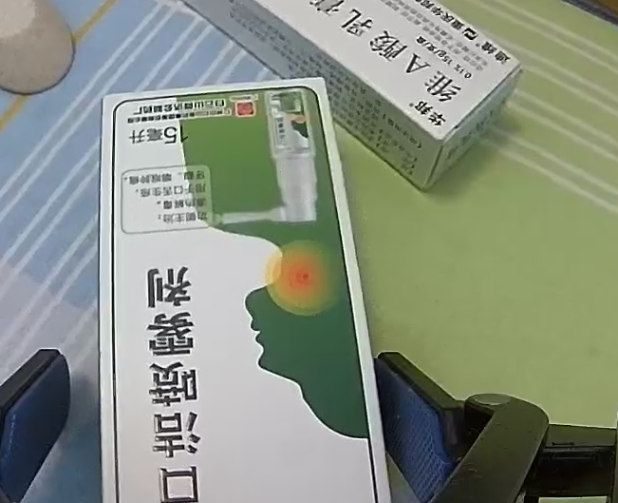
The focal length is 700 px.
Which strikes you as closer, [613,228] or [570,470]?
[570,470]

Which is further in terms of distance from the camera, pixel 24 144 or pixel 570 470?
pixel 24 144

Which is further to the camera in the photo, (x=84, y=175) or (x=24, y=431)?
(x=84, y=175)

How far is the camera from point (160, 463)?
11.7 cm

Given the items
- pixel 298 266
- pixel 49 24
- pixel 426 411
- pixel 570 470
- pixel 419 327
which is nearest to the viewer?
pixel 570 470

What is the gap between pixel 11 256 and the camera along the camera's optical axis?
179 mm

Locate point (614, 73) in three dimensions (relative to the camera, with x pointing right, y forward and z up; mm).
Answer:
(103, 216, 56)

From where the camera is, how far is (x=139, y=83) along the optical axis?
20.5 centimetres

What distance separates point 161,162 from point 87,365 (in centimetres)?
5.4

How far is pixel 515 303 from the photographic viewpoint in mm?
183

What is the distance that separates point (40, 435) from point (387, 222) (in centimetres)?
10.8

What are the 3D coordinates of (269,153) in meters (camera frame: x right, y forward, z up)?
(-0.009, 0.161, 0.022)

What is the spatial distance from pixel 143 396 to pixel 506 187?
0.121 meters

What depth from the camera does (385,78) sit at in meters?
0.178

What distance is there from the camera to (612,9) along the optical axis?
0.731 feet

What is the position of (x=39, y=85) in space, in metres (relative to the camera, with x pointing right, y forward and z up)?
(-0.081, 0.200, 0.050)

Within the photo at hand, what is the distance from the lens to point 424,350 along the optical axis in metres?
0.176

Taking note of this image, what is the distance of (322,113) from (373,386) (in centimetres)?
7.0

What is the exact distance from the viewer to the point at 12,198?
0.610 ft

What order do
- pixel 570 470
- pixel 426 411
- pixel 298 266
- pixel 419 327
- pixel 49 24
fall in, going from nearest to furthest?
1. pixel 570 470
2. pixel 426 411
3. pixel 298 266
4. pixel 419 327
5. pixel 49 24

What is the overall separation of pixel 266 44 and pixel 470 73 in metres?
0.060

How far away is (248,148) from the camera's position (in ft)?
0.529

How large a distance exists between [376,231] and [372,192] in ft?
0.038
